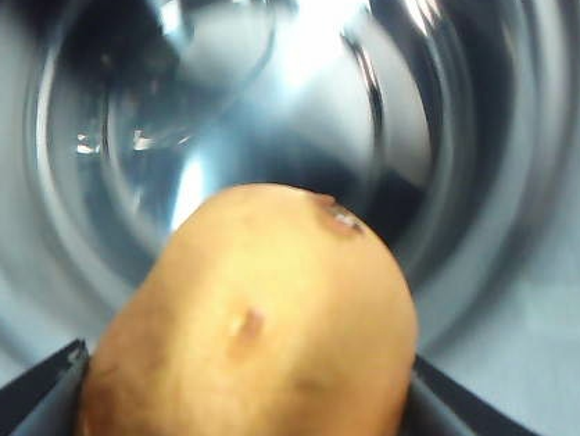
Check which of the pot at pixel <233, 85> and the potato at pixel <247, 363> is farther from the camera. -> The pot.
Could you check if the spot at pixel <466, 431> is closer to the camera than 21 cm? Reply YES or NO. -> YES.
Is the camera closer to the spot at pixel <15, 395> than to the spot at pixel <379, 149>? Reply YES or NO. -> YES.
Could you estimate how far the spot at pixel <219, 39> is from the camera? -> 31.1 cm.
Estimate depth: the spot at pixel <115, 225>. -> 30.7 cm.
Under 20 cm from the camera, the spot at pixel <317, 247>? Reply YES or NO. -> YES.
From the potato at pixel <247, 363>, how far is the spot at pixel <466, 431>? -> 3.5 cm.
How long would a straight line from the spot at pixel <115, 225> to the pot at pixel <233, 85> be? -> 9.1 cm.
